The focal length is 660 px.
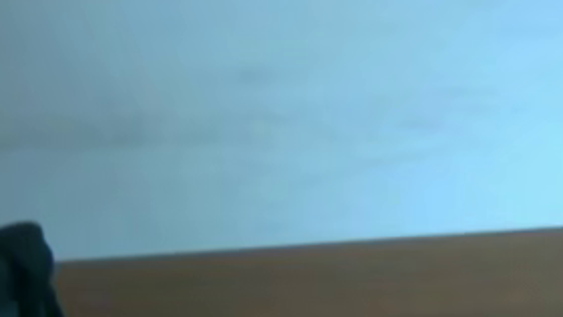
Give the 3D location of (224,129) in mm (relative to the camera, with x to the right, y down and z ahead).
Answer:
(-50, -26, 622)

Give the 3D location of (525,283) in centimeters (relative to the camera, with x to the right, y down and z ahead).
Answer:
(20.9, 10.7, 53.1)

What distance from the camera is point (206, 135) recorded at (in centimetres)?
62.5

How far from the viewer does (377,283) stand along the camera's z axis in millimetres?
559

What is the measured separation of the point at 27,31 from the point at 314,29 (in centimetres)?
24.8

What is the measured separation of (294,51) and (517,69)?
0.675 ft

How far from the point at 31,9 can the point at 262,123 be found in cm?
21.7

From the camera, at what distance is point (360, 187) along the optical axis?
0.630 metres

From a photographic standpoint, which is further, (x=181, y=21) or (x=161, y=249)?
(x=161, y=249)

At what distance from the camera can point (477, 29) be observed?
58.2cm

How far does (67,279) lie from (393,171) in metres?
0.320

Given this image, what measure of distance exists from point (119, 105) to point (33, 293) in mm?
288

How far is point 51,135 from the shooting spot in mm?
632

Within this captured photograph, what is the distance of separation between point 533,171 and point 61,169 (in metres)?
0.450

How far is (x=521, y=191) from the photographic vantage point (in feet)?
2.045

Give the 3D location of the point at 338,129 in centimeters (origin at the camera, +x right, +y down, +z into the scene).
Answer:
(5.5, -2.7, 61.5)

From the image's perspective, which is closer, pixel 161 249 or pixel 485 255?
pixel 485 255

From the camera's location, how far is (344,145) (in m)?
0.619

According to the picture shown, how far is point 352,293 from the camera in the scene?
1.786 feet

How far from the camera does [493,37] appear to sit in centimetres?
58.3
